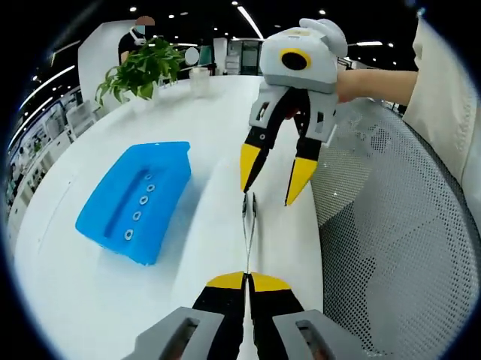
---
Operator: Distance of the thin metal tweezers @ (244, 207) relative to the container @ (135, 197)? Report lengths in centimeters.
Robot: Somewhere around 16.8 centimeters.
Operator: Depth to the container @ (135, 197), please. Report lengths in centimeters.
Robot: About 19.6 centimeters from the camera.
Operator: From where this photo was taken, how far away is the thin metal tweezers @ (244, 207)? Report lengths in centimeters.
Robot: Its depth is about 19.8 centimeters.
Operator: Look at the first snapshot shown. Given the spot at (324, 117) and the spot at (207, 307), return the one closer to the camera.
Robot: The spot at (207, 307), by the look of it.
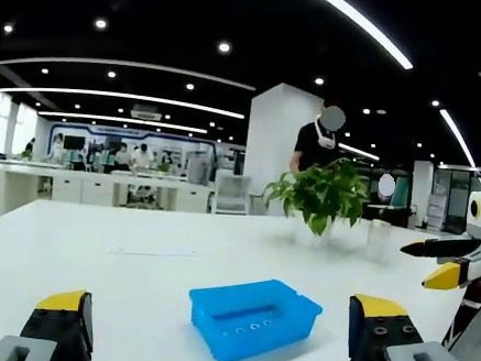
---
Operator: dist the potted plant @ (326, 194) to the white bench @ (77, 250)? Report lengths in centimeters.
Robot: Estimated: 74.4 centimeters.
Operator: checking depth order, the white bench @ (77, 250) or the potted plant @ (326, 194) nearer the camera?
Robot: It looks like the white bench is nearer.
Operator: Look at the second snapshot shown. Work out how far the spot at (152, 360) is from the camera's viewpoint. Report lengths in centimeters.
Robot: Depth: 19.9 centimeters.
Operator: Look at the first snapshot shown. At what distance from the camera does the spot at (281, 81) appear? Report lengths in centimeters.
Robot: About 13.2 centimeters.
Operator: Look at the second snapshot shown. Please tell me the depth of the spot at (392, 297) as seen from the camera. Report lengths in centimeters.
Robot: About 40.5 centimeters.
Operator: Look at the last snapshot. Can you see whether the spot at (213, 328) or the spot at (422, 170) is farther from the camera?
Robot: I think the spot at (422, 170).
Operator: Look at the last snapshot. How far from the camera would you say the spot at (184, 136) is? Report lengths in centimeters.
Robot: Around 546.8 centimeters.
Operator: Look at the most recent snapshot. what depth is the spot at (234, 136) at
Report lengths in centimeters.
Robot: It's roughly 552.7 centimeters from the lens.
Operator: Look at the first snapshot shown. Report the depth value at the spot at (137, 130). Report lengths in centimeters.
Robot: Approximately 36.7 centimeters.
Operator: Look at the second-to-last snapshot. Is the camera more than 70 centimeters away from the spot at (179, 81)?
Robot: yes
